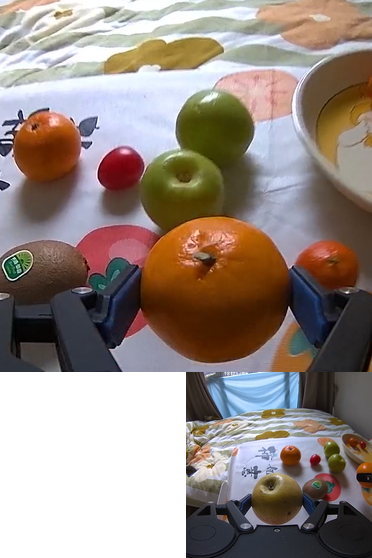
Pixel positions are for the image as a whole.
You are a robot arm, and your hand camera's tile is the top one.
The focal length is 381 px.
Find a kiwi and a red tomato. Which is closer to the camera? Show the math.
Kiwi: pixel (39, 272), depth ≈ 19.8 cm
Red tomato: pixel (120, 167), depth ≈ 26.8 cm
Comparison: 19.8 < 26.8
Closer: kiwi
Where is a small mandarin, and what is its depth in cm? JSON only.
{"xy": [326, 264], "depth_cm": 19.0}
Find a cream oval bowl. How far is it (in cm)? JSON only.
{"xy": [308, 103], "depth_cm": 28.4}
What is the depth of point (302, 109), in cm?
27.3
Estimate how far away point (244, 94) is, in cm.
34.0
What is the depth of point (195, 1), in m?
0.926
